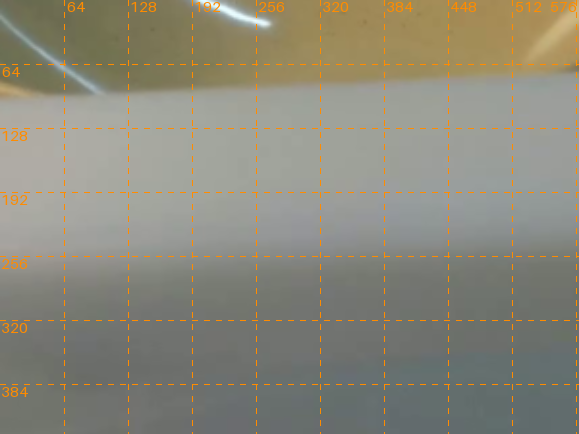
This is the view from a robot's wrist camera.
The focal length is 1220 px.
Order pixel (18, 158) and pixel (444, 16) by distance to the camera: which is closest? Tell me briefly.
Comparing how far pixel (18, 158) and pixel (444, 16) are from the camera, the nearer is pixel (18, 158).
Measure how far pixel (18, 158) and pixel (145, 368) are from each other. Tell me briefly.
The estimated distance from pixel (145, 368) to pixel (18, 158) is 3.0 centimetres.
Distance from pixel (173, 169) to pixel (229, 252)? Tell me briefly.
As the crow flies, pixel (229, 252) to pixel (173, 169) is 1.3 centimetres.
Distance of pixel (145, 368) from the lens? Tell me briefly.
The estimated depth of pixel (145, 368) from the camera is 15.7 centimetres.
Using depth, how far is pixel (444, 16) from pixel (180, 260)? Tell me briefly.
The Euclidean distance from pixel (444, 16) to pixel (180, 260) measures 24.7 centimetres.
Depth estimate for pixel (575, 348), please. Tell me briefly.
In camera coordinates, pixel (575, 348) has a depth of 15.1 centimetres.
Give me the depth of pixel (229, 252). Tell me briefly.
From where the picture was taken, pixel (229, 252) is about 14.2 centimetres away.
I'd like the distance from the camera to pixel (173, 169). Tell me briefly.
The depth of pixel (173, 169) is 14.7 centimetres.
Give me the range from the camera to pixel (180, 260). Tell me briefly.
Pixel (180, 260) has a depth from the camera of 14.3 centimetres.
